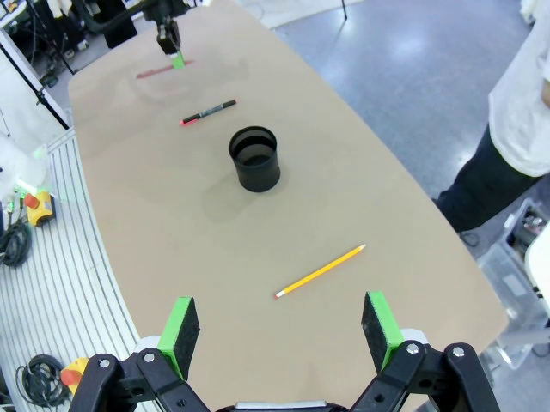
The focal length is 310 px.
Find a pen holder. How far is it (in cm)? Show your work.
Location: (253, 146)
Opposite edges: (250, 126), (258, 192)
Apparent size = √((258 − 250)² + (192 − 126)²) = 66 px
Physical size ≈ 12.2 cm
Depth = focal length × physical size ÷ apparent size = 310 × 12.2 ÷ 66 = 57.3 cm
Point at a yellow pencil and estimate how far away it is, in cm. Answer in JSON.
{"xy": [357, 249], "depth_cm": 52.9}
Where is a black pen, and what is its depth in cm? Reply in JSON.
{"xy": [192, 119], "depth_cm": 66.1}
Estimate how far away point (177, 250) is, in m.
0.56
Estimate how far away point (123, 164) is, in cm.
64.1
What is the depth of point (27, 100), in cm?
101.5
